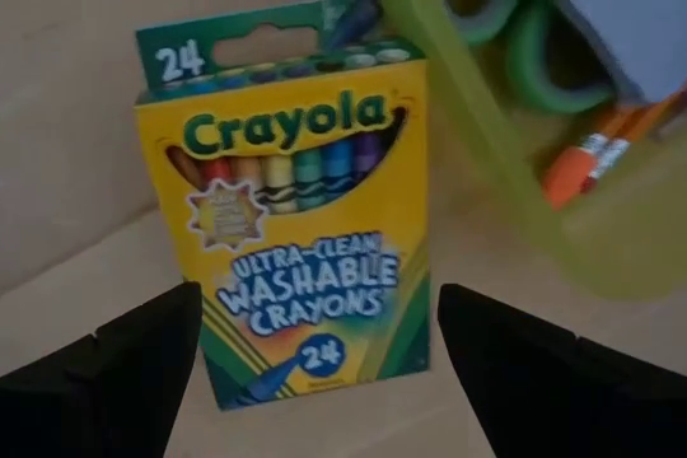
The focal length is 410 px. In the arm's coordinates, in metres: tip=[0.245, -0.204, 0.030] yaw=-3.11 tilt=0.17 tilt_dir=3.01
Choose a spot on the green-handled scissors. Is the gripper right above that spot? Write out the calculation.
Green-handled scissors: at (520, 45)
Spot straight below the gripper: (316, 285)
Gap right in the image ≈ 0.062 m
Gap up in the image ≈ 0.064 m
Image right, in the arm's axes = (cos(yaw), sin(yaw)) = (cos(-3.11), sin(-3.11)) = (-1.000, -0.032)
Image up, in the arm's axes = (-sin(yaw), cos(yaw)) = (0.032, -1.000)
Move = gap right * image right + gap up * image up = 0.062 * (-1.000, -0.032) + 0.064 * (0.032, -1.000) = (-0.060, -0.066) m
Goal = tip + move = (0.245, -0.204) + (-0.060, -0.066) = (0.185, -0.270) m
Distance to move = sqrt((-0.060)^2 + (-0.066)^2) = 0.089 m
Lined up (within 0.02 m)? 0.089 >= 0.02, so no
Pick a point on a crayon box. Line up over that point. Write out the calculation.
Crayon box: at (288, 196)
Spot straight below the gripper: (316, 285)
Gap right in the image ≈ -0.008 m
Gap up in the image ≈ 0.027 m
Image right, in the arm's axes = (cos(yaw), sin(yaw)) = (cos(-3.11), sin(-3.11)) = (-1.000, -0.032)
Image up, in the arm's axes = (-sin(yaw), cos(yaw)) = (0.032, -1.000)
Move = gap right * image right + gap up * image up = -0.008 * (-1.000, -0.032) + 0.027 * (0.032, -1.000) = (0.009, -0.027) m
Goal = tip + move = (0.245, -0.204) + (0.009, -0.027) = (0.254, -0.231) m
Distance to move = sqrt(0.009^2 + (-0.027)^2) = 0.028 m
Lined up to begin with (within 0.02 m)? 0.028 >= 0.02, so no
